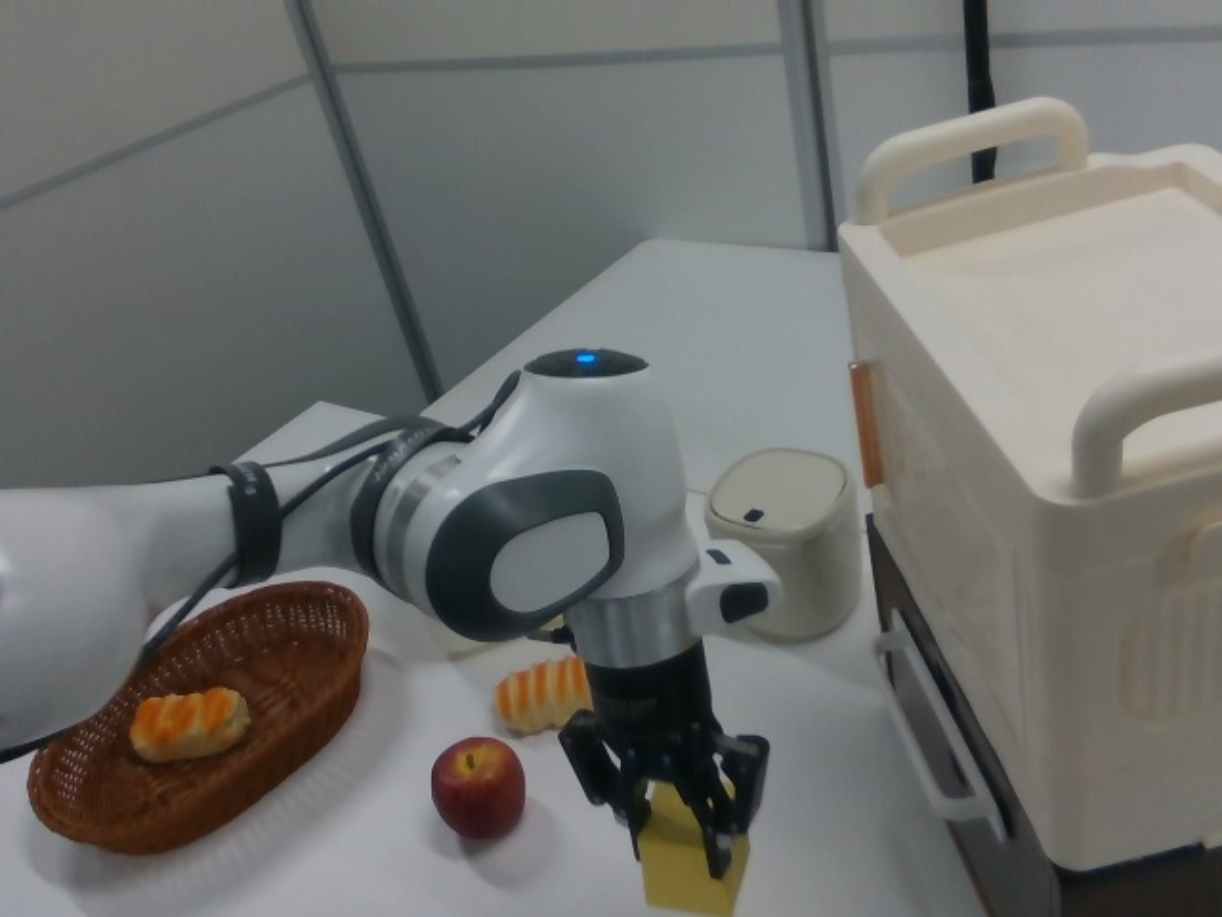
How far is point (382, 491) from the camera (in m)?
0.63
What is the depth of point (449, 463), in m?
0.61
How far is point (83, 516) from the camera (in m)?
0.49
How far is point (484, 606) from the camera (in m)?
0.58
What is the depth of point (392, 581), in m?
0.62
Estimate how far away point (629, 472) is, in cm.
62.5
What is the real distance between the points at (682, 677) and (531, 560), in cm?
15.5
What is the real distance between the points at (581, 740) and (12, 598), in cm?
40.1
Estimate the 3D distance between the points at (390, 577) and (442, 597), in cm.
5.2
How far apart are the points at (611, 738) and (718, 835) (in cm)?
9.3
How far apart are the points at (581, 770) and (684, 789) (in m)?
0.08
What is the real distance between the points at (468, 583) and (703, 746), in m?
0.22
